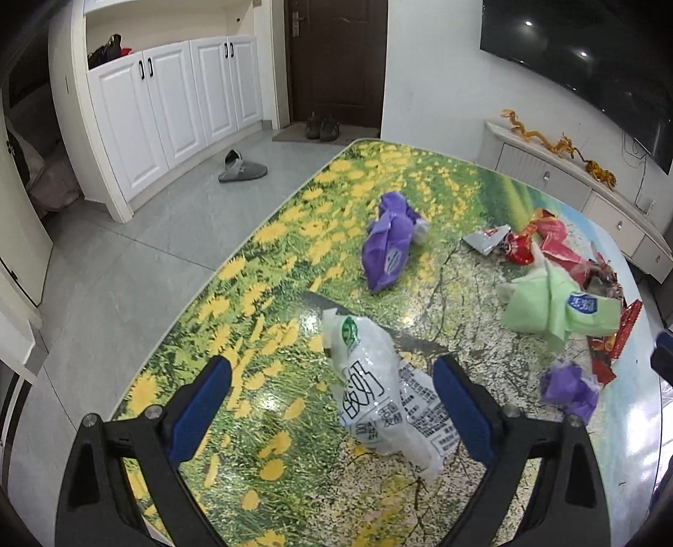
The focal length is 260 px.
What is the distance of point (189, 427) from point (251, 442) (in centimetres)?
7.8

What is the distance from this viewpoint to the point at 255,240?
0.802ft

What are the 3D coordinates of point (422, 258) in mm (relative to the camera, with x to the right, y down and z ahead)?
(82, -24, 226)

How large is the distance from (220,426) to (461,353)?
17.0 centimetres

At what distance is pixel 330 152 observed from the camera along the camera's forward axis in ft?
5.001

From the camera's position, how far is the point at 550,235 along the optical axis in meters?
0.215

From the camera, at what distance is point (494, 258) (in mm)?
227

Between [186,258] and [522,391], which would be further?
[186,258]

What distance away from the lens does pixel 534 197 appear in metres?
0.325

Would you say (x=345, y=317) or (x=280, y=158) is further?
(x=280, y=158)

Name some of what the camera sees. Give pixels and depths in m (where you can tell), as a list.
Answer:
- green tissue pack [547,307]: 0.142 m
- clear white printed plastic bag [379,386]
- small purple scrap [569,390]
- flower-printed table [273,261]: 0.224 m
- purple wrapper [389,248]: 0.192 m

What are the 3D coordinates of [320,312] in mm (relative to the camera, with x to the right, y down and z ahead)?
(-9, 21, 189)

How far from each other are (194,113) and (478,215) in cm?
178.2

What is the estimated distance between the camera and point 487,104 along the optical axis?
37.50 inches

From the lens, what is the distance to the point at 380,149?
400mm

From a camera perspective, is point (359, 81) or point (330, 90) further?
point (330, 90)

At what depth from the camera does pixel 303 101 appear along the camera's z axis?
6.240 ft

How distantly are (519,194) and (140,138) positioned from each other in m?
1.659
